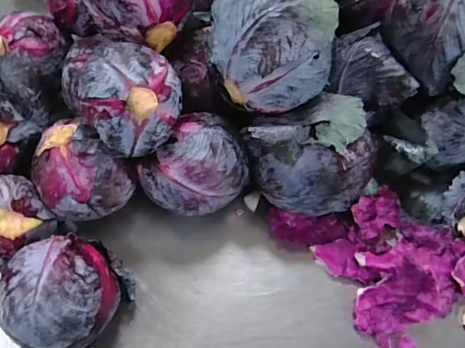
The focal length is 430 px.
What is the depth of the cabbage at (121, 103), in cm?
43.9
